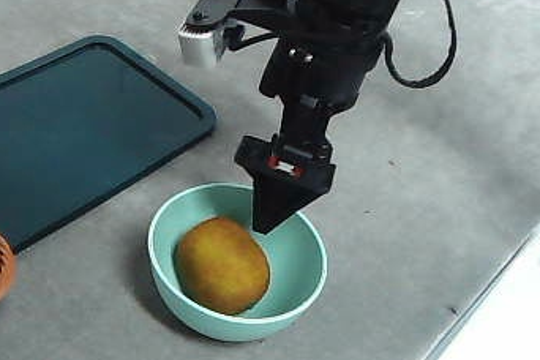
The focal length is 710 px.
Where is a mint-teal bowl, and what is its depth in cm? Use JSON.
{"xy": [297, 255], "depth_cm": 50.3}
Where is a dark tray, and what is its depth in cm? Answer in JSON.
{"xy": [45, 141], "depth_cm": 58.3}
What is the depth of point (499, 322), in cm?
53.6
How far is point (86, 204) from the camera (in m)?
0.542
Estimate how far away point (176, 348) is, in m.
0.477
